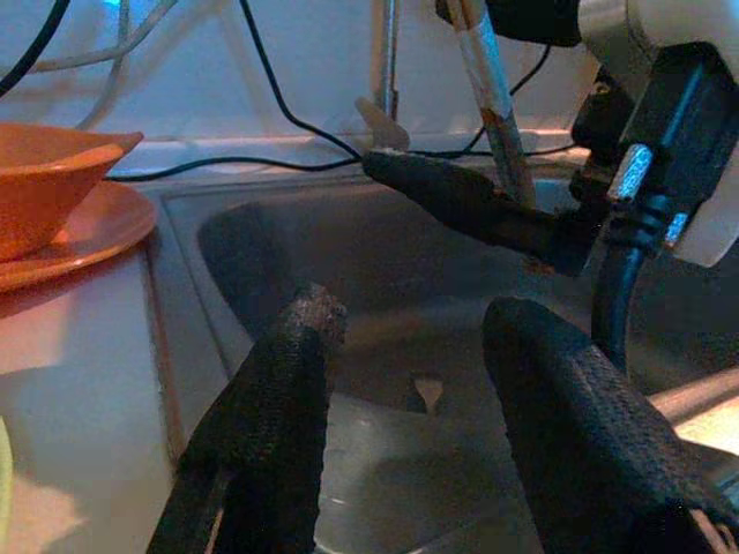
Prompt: distance camera pixel [144, 185]
Report lengths in inches.
Response: 18.0 inches

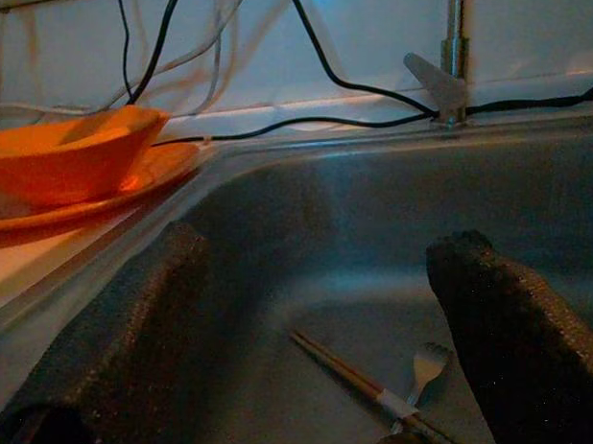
Prompt: distance camera the fork at [425, 364]
Report lengths in inches.
Response: 14.0 inches

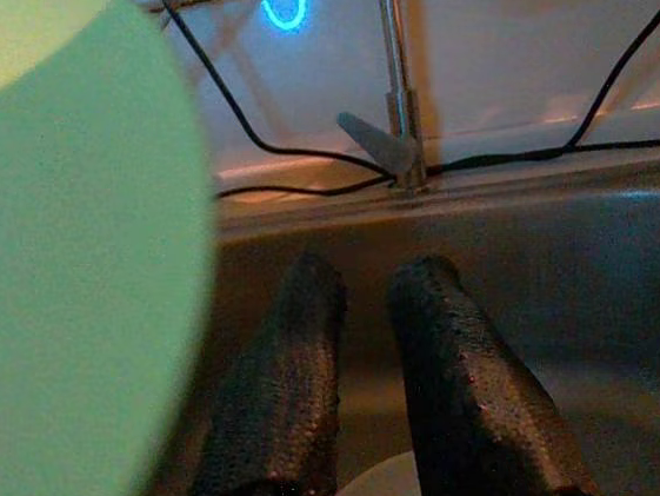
Prompt: distance camera the faucet at [397, 81]
Report lengths in inches.
Response: 15.4 inches

